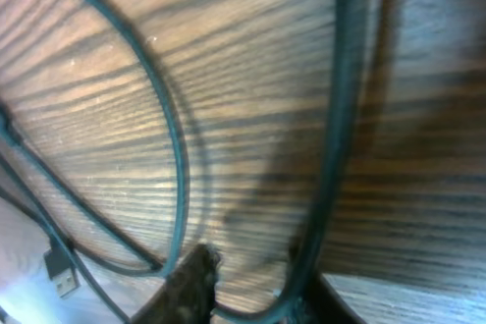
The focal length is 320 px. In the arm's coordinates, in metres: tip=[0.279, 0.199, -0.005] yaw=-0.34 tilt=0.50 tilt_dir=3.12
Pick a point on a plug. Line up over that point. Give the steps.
Plug: pixel (62, 274)
Spot straight below the gripper: (265, 244)
Gap right in the image ≈ -0.149 m
Gap up in the image ≈ -0.111 m
Image right, in the arm's axes = (cos(yaw), sin(yaw)) = (cos(-0.34), sin(-0.34)) = (0.943, -0.333)
Image up, in the arm's axes = (-sin(yaw), cos(yaw)) = (0.333, 0.943)
Move = gap right · image right + gap up · image up = -0.149 · (0.943, -0.333) + (-0.111) · (0.333, 0.943) = (-0.177, -0.055) m
Target = tip + move = (0.279, 0.199) + (-0.177, -0.055) = (0.102, 0.144) m
Distance to move = √((-0.177)² + (-0.055)²) = 0.185 m
Lined up before the move (within 0.02 m)? 0.185 ≥ 0.02, so no
